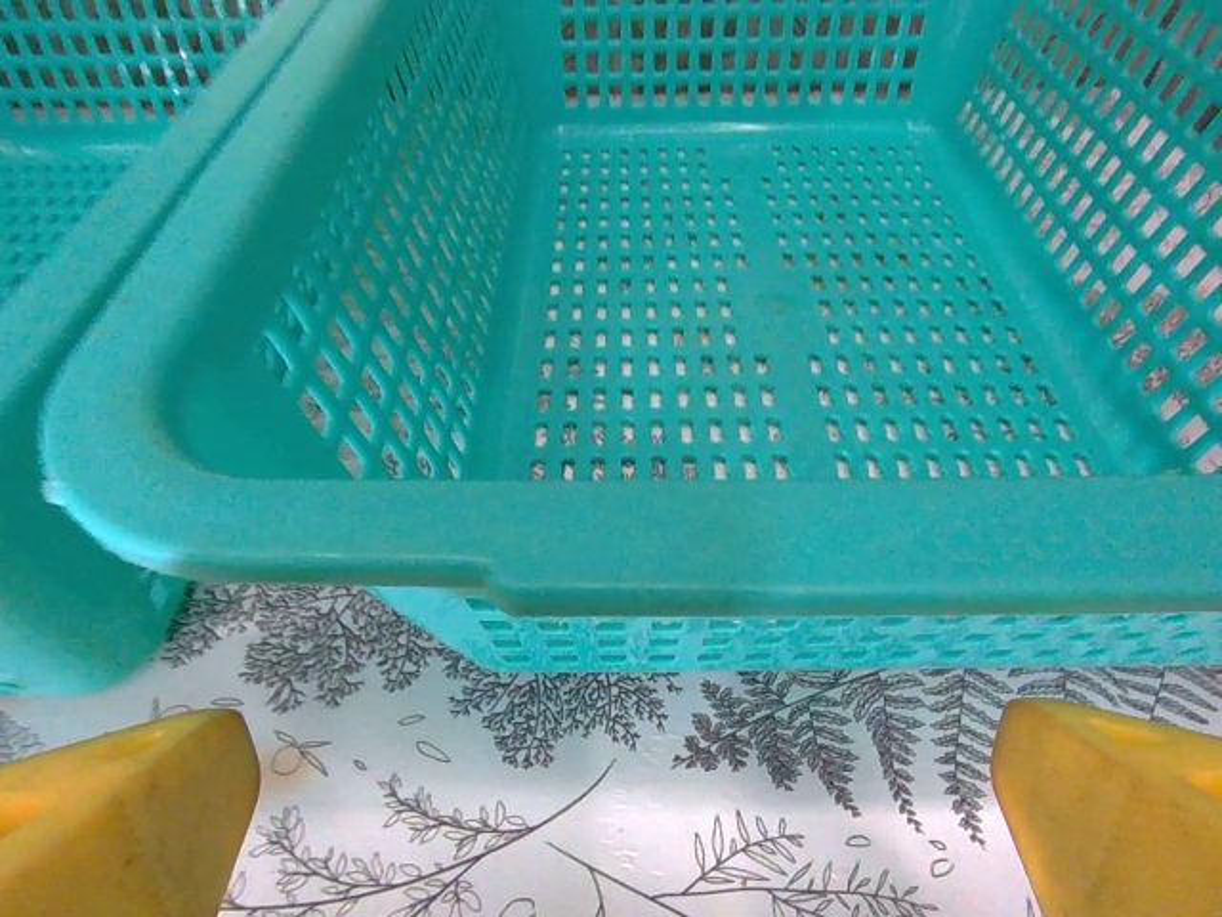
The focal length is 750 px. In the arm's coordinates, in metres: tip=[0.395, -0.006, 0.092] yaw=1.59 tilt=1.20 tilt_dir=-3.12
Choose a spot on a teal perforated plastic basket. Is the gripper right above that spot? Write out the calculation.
Teal perforated plastic basket: at (631, 547)
Where the gripper would land: (626, 742)
Error right in the image ≈ 0.001 m
Error up in the image ≈ 0.010 m
Image right, in the arm's axes = (cos(yaw), sin(yaw)) = (cos(1.59), sin(1.59)) = (-0.019, 1.000)
Image up, in the arm's axes = (-sin(yaw), cos(yaw)) = (-1.000, -0.019)
Move = error right × image right + error up × image up = 0.001 × (-0.019, 1.000) + 0.010 × (-1.000, -0.019) = (-0.010, 0.001) m
Target = tip + move = (0.395, -0.006) + (-0.010, 0.001) = (0.385, -0.005) m
Distance to move = √((-0.010)² + 0.001²) = 0.010 m
Lined up (within 0.02 m)? 0.010 < 0.02, so yes
